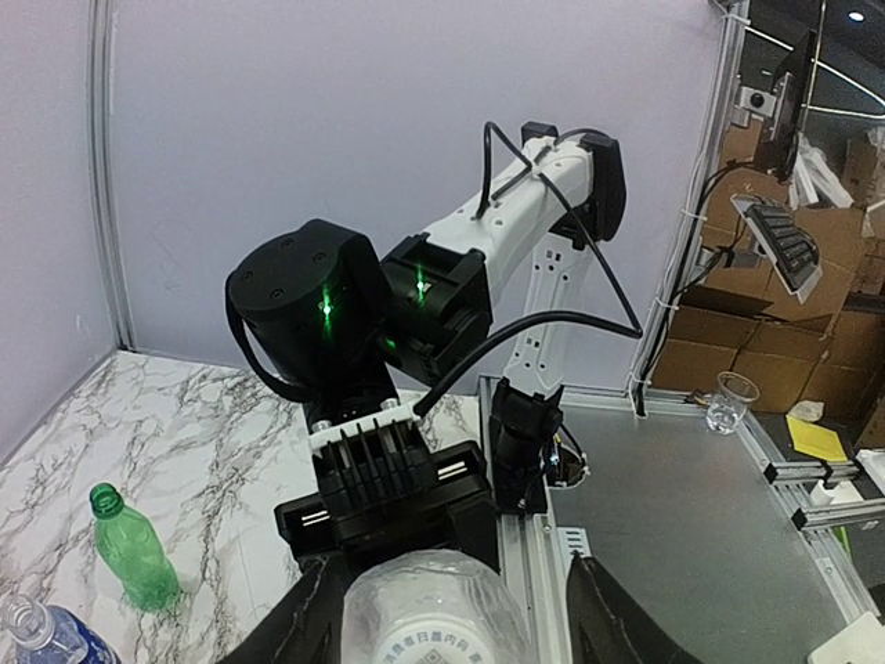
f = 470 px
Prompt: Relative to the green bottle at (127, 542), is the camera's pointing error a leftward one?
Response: No.

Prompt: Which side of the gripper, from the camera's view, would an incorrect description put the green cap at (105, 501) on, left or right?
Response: Right.

